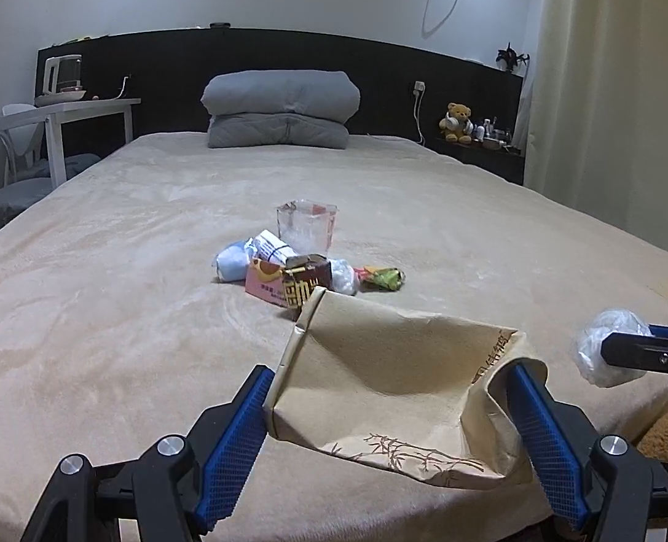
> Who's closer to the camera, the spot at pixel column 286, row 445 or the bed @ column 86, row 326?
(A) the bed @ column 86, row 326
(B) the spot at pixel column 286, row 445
B
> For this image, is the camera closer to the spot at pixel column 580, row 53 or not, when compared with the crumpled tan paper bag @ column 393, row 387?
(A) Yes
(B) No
B
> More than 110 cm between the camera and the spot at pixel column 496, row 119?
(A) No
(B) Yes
B
